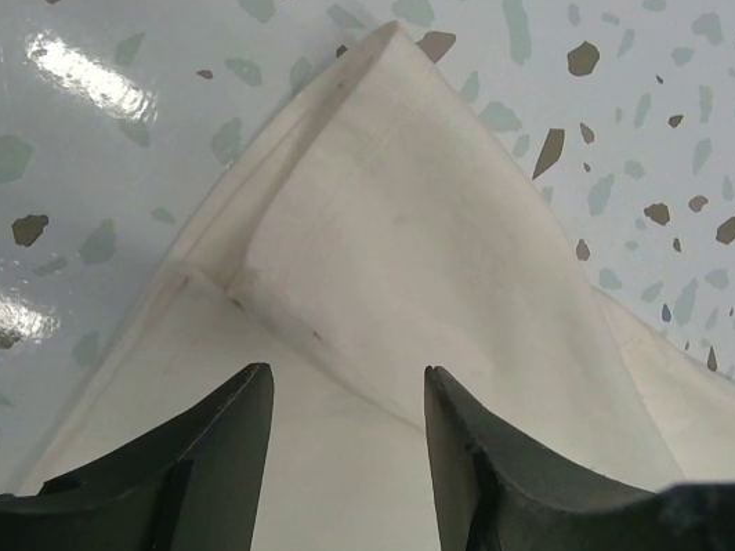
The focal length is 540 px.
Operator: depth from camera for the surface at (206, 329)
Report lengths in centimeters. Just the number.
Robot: 20.4
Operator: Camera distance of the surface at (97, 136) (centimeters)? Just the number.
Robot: 18.2
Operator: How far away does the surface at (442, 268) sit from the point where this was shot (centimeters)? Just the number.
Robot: 23.5
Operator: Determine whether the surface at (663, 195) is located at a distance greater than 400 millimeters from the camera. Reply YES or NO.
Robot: NO
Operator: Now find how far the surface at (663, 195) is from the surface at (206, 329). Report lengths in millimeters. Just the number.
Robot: 236
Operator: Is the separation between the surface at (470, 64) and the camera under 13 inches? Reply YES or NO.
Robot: YES
